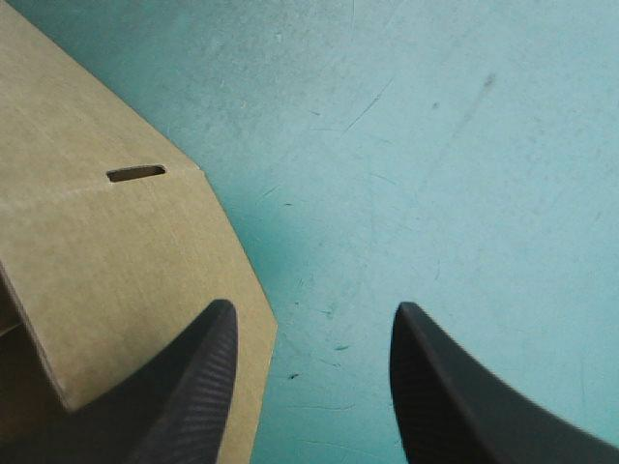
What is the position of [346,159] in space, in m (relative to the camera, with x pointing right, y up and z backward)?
(0.023, 0.030, -0.284)

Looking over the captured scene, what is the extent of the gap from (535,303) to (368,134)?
0.493 feet

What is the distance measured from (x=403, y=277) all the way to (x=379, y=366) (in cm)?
5.6

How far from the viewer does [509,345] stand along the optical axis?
302mm

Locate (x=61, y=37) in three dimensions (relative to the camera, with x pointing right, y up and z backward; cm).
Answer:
(-13.2, 9.2, -25.8)

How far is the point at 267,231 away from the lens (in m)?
0.278

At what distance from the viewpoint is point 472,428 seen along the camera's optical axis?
0.226 feet

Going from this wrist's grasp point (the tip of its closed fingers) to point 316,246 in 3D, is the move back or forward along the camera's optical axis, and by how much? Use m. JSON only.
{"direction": "forward", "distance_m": 0.161}

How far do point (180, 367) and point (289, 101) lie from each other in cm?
21.3

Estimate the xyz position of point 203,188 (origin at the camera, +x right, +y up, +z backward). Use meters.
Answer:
(-0.057, 0.012, -0.258)

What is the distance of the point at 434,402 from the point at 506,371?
9.76 inches

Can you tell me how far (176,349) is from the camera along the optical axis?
9.2 centimetres

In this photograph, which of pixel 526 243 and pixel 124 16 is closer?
pixel 124 16

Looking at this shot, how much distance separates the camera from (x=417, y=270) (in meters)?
0.293

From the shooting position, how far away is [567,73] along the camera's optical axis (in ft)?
0.990

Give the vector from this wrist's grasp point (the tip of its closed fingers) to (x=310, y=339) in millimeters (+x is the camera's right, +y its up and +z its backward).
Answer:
(0, -45, -162)

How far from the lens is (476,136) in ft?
0.968

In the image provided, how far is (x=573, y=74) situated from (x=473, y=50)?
6.7 cm

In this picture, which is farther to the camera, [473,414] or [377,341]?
[377,341]

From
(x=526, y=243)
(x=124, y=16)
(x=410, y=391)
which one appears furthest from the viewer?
(x=526, y=243)

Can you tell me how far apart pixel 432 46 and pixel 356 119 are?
2.53 inches

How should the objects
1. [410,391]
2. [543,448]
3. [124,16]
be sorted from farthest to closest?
[124,16] > [410,391] > [543,448]

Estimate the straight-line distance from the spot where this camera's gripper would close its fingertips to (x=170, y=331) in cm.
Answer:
4.6

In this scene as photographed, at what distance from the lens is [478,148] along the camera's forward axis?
0.295m

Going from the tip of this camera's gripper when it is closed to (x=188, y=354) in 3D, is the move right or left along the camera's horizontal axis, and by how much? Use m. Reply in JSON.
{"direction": "left", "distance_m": 0.024}

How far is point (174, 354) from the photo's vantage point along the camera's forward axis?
0.090 metres
